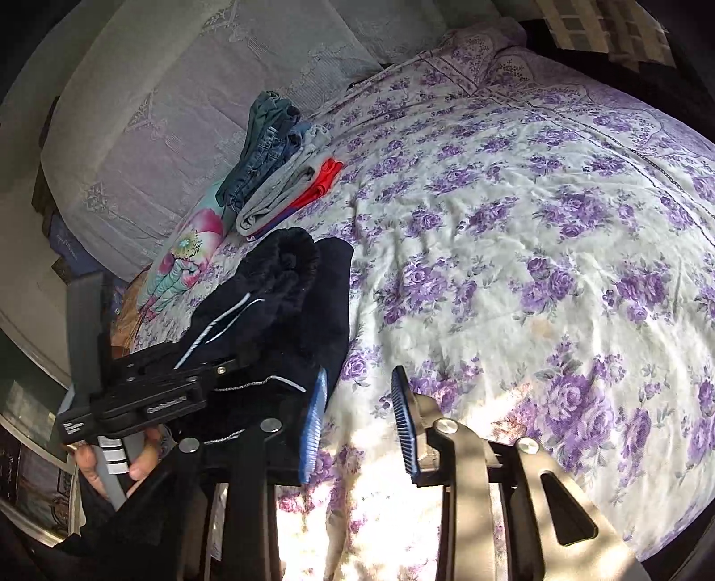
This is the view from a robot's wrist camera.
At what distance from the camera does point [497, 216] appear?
around 218 millimeters
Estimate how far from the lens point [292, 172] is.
around 475 millimeters
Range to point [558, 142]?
around 225 millimeters
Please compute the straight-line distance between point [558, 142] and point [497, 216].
around 166 millimeters
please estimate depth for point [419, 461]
around 67 millimeters
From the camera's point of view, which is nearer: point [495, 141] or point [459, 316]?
point [459, 316]
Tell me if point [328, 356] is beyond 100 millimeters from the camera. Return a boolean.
true
